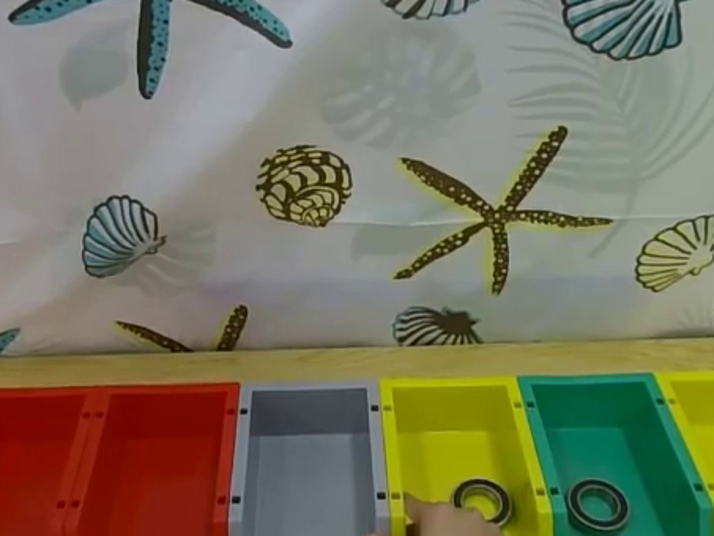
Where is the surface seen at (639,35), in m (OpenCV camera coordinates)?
(0.210, -0.191, 0.577)

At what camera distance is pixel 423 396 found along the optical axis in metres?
0.746

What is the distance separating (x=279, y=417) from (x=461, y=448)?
0.169 metres

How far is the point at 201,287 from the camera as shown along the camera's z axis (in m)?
0.765

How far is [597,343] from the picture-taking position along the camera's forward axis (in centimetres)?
86.0

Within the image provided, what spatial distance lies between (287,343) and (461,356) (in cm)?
18.1

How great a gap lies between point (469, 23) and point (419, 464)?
0.429m

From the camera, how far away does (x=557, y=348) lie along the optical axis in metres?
0.846

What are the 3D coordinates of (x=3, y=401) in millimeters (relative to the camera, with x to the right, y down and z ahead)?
(-306, 127, 692)

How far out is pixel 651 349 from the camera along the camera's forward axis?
848 mm

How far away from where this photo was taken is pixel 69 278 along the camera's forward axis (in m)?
0.752

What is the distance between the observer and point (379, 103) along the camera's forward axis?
1.997 feet

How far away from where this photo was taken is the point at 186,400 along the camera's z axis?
0.695 m

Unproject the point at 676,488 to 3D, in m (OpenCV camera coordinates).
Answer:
(0.278, 0.211, 0.715)

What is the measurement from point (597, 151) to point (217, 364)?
16.67 inches

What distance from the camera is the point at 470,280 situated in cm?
76.2
